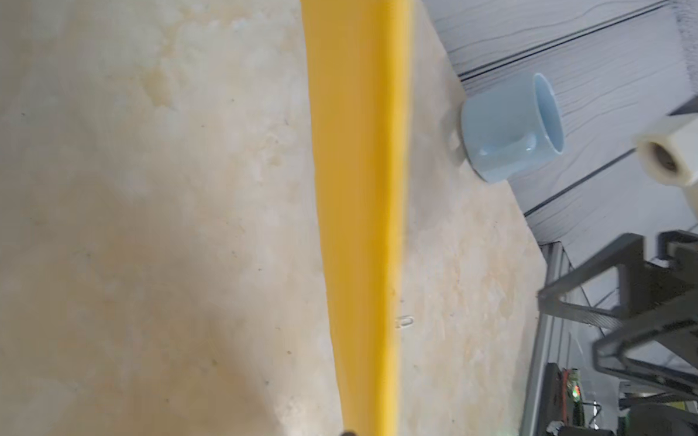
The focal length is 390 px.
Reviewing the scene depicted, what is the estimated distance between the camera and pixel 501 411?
15.41 inches

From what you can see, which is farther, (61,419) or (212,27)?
(212,27)

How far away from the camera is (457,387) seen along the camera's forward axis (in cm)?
34.4

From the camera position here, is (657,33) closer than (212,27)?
No

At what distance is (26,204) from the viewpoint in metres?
0.153

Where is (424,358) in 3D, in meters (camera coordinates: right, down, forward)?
(0.062, 0.107, 0.317)

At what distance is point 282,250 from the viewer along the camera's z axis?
9.35 inches

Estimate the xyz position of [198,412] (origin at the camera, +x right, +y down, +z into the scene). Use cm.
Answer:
(-7.0, 8.5, 18.3)

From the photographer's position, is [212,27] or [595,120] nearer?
[212,27]

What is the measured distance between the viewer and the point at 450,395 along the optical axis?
0.332 meters

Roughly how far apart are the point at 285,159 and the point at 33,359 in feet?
0.514

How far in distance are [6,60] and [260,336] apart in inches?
6.27

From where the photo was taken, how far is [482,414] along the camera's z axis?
365 millimetres

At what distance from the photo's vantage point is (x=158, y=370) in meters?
0.174

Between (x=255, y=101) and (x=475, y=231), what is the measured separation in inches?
11.18

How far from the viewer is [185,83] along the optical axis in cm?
21.4

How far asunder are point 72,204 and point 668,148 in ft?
0.922

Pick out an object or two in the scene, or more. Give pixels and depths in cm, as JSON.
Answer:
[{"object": "pale blue mug", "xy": [513, 137], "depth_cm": 40.9}]
